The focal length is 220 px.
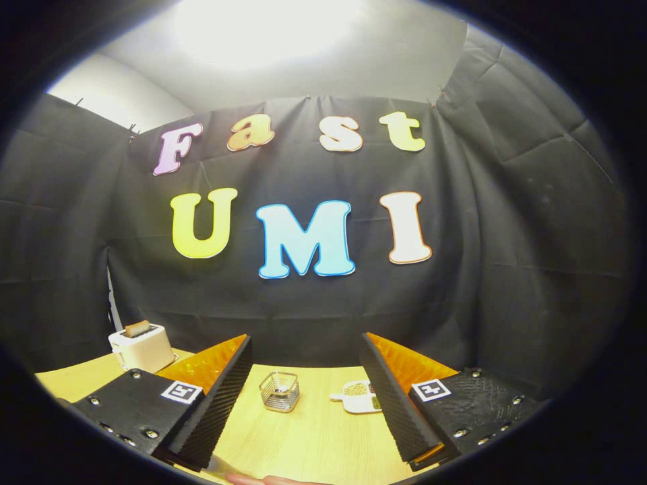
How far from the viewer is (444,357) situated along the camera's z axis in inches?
25.21

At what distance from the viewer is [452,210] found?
768mm

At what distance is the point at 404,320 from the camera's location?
713mm

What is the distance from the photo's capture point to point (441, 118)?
84.0 centimetres

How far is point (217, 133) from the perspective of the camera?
0.825 metres

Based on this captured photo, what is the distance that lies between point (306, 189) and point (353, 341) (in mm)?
649

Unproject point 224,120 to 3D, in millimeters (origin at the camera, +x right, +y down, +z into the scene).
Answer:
(-463, -688, 837)

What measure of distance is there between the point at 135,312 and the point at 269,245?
76.7 cm

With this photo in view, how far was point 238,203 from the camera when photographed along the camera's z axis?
2.542ft

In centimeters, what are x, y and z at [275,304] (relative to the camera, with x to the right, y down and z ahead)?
(-16.2, 24.4, 72.4)

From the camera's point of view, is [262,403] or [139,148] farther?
[139,148]

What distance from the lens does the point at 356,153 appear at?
815 millimetres

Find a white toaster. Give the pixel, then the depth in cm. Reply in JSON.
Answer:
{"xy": [142, 347], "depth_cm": 40.4}

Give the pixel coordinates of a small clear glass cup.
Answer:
(279, 391)

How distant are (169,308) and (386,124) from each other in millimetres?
1315

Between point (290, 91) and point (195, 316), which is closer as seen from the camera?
point (195, 316)

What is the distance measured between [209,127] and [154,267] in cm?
79.5

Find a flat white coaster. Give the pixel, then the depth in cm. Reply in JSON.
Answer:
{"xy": [358, 397], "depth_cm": 41.1}

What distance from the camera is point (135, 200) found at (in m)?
0.762

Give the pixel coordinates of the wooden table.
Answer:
(300, 438)

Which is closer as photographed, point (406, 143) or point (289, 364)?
point (289, 364)
